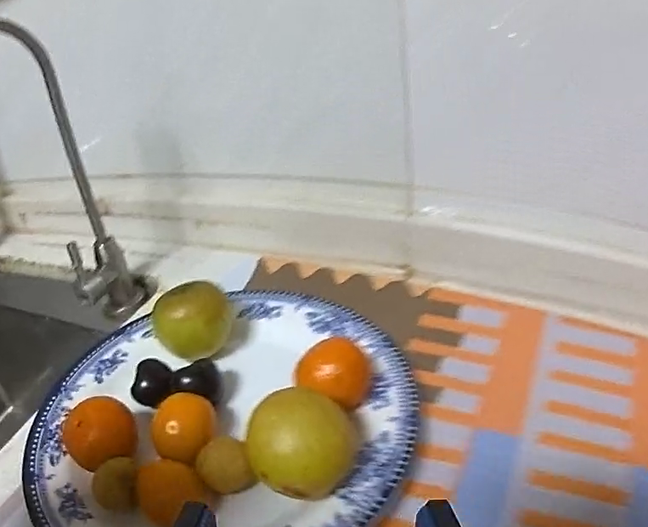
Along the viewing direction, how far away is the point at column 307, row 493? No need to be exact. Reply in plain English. Looking through the camera, the point at column 307, row 493 is about 21 centimeters away.
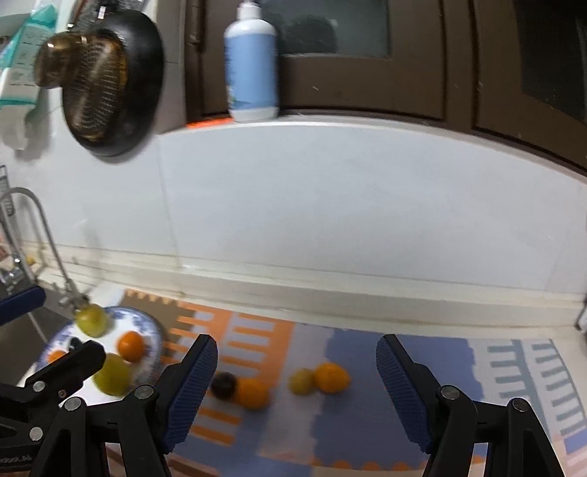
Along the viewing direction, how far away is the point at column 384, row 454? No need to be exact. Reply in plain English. Looking through the camera, the point at column 384, row 454 is about 18 centimeters away.
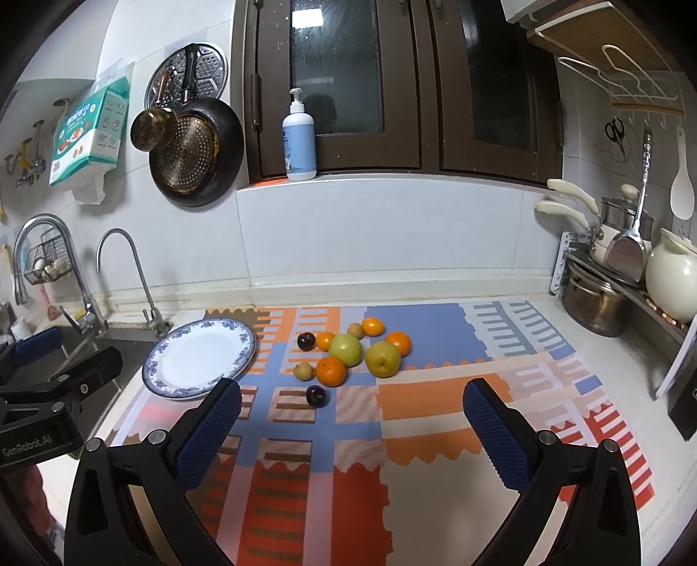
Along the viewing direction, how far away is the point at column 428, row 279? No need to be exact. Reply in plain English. Looking through the camera, the point at column 428, row 279 is about 54 centimeters away.
